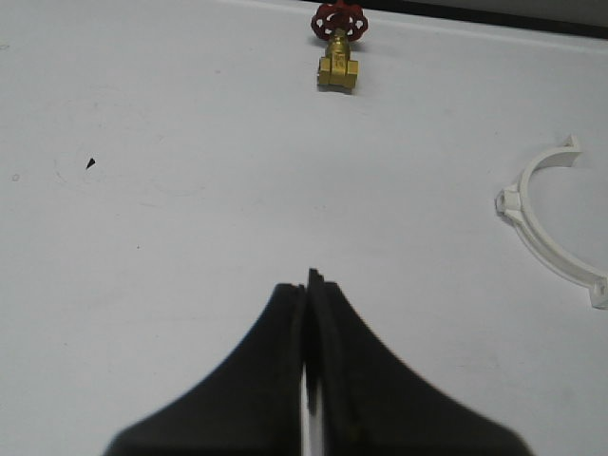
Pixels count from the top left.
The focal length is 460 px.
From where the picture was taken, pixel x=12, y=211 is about 330 mm away.
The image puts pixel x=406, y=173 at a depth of 389 mm.
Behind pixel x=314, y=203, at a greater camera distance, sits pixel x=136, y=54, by 60 mm.
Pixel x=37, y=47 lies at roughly 413 mm from the camera.
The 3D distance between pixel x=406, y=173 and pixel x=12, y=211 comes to 297 mm.
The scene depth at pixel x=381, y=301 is 328 mm.
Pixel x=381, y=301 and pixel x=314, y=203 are 90 mm apart.
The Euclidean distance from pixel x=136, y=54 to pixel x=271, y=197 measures 190 mm.
